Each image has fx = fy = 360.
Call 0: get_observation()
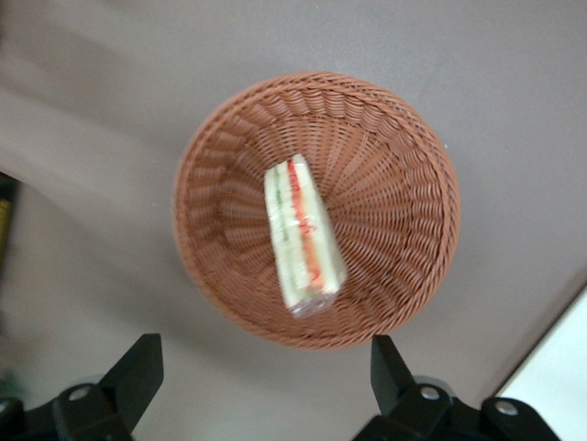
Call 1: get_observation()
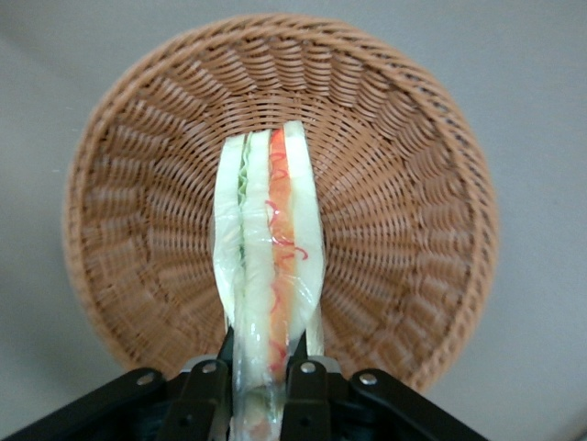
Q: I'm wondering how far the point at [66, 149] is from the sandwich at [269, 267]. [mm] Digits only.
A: 248
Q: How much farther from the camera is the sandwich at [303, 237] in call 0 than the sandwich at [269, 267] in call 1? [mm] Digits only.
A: 179
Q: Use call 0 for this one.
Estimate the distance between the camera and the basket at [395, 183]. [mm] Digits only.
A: 383
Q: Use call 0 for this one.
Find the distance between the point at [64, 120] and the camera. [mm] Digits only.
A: 420
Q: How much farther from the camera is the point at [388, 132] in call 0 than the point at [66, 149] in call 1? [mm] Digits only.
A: 59
